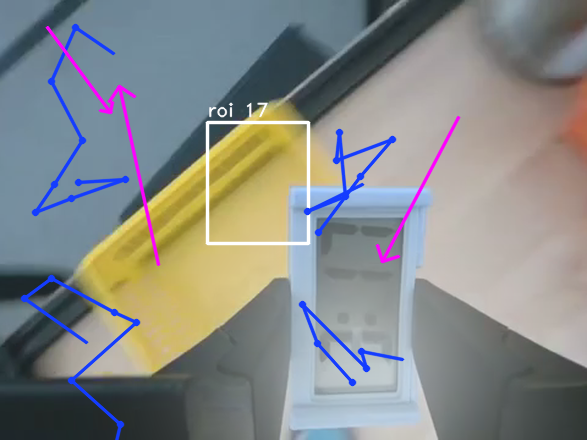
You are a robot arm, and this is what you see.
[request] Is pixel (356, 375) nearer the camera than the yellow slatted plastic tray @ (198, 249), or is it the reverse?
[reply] Going with pixel (356, 375).
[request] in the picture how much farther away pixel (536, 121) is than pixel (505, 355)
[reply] 19 cm more distance.
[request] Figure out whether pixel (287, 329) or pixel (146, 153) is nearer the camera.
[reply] Pixel (287, 329) is closer.
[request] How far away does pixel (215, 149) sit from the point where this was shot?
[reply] Maybe 23 cm.
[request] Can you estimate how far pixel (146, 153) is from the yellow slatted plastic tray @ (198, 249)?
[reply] Approximately 74 cm.
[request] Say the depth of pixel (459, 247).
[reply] It's roughly 25 cm from the lens.
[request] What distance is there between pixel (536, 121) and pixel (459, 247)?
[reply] Straight line: 10 cm.
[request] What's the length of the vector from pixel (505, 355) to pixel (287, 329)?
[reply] Approximately 4 cm.
